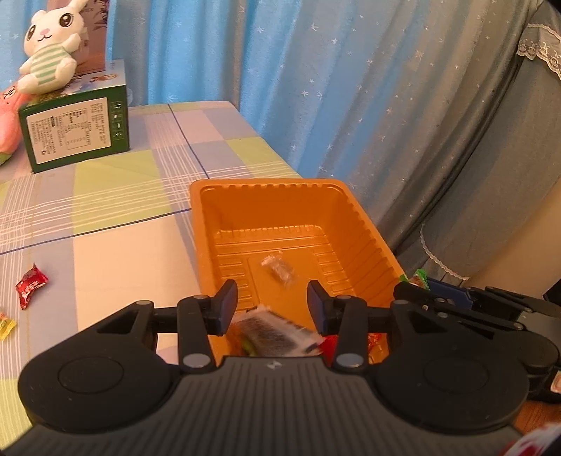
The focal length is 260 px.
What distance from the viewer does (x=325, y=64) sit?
65.1 centimetres

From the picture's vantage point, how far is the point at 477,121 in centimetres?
79.3

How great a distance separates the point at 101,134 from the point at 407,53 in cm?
91.4

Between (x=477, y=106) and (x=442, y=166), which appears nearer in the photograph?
(x=477, y=106)

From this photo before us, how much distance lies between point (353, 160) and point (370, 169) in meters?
0.089

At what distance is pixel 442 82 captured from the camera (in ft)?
2.265

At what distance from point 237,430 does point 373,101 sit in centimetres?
97.2

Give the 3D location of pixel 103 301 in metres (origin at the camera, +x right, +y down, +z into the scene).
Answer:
(-0.183, 0.086, 0.230)

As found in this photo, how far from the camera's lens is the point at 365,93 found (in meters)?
0.788

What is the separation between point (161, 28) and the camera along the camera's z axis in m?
0.497

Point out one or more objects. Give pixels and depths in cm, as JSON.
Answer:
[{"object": "checked cloth", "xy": [115, 196], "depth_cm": 33.3}]

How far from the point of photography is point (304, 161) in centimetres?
94.9

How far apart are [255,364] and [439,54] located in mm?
1038

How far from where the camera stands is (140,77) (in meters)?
0.535

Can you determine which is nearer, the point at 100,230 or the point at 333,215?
the point at 100,230

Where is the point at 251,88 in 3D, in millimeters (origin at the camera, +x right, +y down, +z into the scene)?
(-67, -398, 714)

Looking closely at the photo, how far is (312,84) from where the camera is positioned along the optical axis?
69.7 cm

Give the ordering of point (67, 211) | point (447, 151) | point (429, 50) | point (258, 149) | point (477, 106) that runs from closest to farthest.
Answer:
point (67, 211), point (258, 149), point (429, 50), point (477, 106), point (447, 151)
